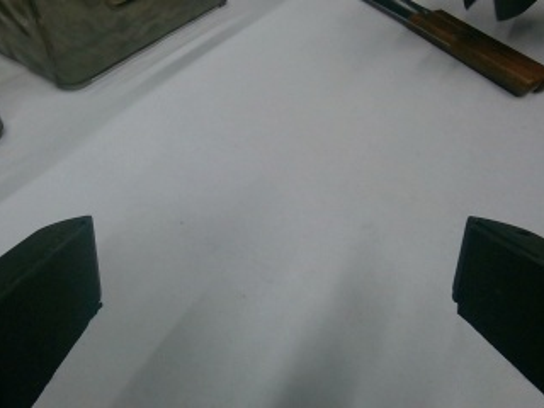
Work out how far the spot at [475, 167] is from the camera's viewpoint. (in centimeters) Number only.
19.5
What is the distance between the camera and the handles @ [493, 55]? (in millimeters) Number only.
250
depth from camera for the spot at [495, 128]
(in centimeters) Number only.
21.9
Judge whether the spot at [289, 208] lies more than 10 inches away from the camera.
No.
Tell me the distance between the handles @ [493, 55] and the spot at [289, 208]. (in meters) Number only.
0.189
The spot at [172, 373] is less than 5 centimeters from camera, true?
No.
